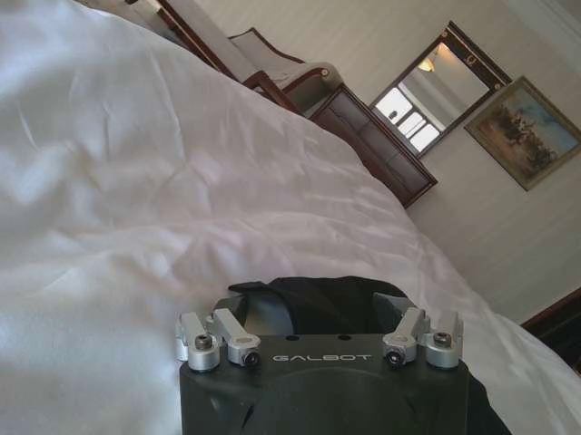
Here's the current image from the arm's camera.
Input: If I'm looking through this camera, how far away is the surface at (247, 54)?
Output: 11.3 ft, roughly.
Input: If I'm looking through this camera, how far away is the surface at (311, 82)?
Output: 9.3 ft, roughly.
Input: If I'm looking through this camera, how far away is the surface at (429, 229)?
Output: 11.0 ft, roughly.
